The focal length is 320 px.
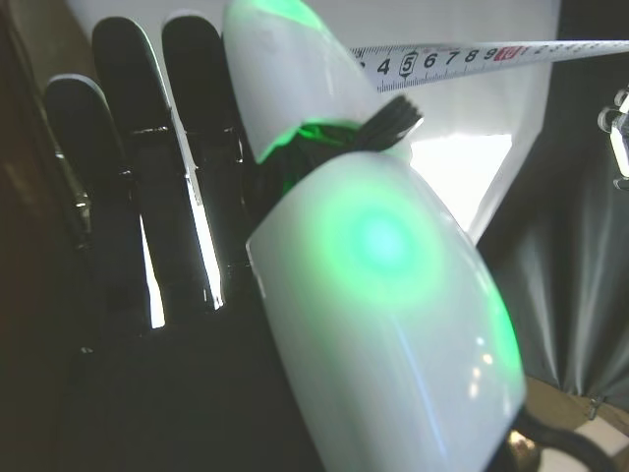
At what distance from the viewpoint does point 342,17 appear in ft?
1.34

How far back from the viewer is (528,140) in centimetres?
67.1

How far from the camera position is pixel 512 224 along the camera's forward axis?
80.1cm

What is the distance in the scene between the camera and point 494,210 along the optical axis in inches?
29.95

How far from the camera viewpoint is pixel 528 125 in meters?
0.65

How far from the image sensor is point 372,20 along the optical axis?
16.54 inches
